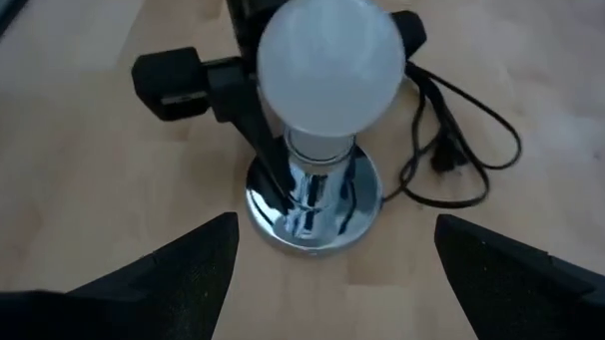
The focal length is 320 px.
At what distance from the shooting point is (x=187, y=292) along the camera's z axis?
0.072 meters

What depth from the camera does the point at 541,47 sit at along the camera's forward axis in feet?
1.169

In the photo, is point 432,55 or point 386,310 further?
point 432,55

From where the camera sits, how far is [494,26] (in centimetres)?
37.2

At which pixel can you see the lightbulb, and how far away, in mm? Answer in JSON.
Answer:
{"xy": [329, 55], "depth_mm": 115}

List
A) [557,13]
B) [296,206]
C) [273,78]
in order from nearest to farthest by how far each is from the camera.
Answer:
[273,78]
[296,206]
[557,13]

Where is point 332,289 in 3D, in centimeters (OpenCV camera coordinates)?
(2.0, 7.7, 20.9)

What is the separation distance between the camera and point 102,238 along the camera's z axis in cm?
22.0

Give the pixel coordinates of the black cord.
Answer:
(453, 138)

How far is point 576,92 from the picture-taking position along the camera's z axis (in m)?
0.321

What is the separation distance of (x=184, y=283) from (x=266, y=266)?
149 millimetres

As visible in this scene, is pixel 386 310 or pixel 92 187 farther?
pixel 92 187

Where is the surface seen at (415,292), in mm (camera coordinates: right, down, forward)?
(73, 79, 210)

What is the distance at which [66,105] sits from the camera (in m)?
0.280

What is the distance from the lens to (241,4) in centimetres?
19.4

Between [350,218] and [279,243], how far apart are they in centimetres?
5.1

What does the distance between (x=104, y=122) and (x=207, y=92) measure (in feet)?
0.457

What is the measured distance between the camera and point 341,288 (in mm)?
209

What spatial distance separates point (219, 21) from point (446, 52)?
0.247m
